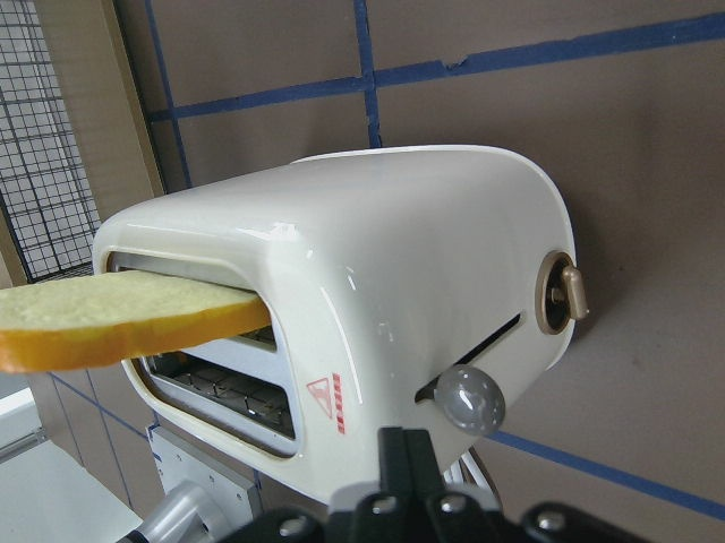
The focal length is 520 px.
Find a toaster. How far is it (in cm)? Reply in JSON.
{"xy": [403, 265], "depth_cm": 18.3}
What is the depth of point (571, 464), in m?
0.323
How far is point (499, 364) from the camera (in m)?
0.214
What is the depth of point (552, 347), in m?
0.257
